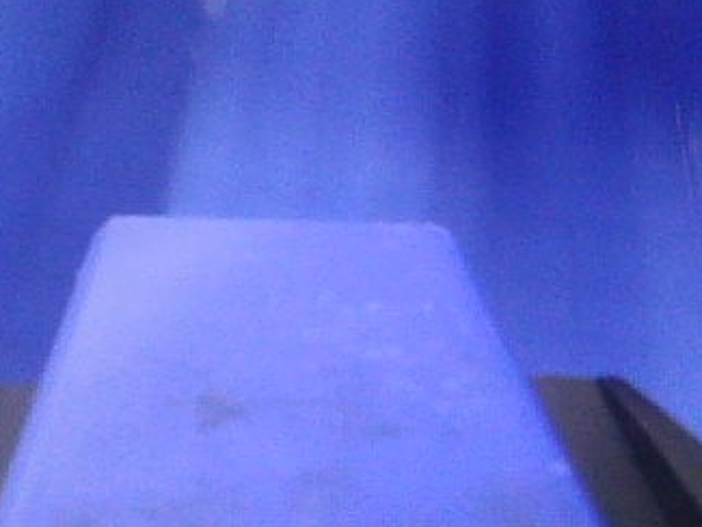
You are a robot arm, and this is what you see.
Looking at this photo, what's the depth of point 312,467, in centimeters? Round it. 8
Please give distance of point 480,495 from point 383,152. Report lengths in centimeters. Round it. 46
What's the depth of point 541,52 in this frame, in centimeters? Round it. 58
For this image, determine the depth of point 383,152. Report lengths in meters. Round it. 0.53
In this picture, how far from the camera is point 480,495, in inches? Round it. 3
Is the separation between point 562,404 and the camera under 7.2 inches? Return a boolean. True
